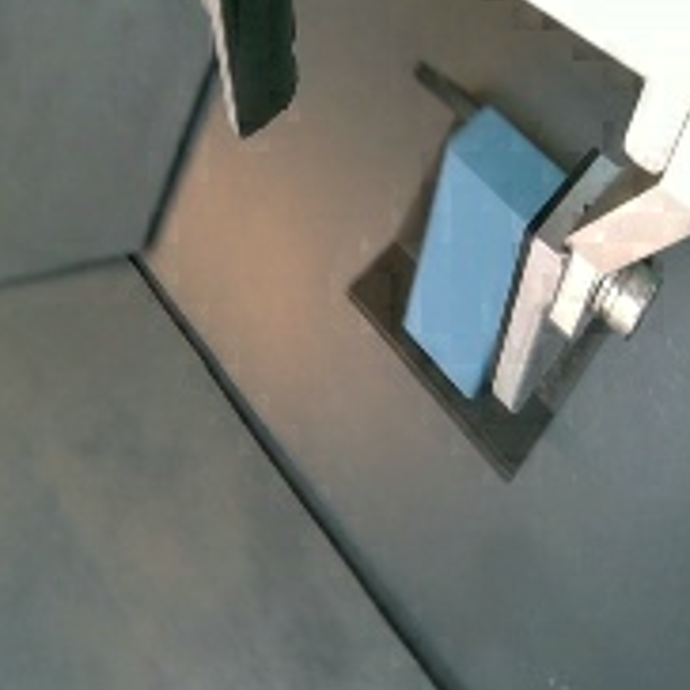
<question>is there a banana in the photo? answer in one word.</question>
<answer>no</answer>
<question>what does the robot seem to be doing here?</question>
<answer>handling a block near a slot</answer>
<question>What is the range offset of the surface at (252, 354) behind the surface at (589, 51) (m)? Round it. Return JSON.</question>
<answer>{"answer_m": 0.13}</answer>
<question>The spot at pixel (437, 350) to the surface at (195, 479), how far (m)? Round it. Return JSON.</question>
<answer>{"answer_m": 0.19}</answer>
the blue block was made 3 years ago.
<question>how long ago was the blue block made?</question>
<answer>3 years ago</answer>
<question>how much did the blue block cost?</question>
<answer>i can't tell its price from a photo.</answer>
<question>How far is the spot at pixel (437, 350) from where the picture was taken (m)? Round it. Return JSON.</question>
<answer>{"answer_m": 0.32}</answer>
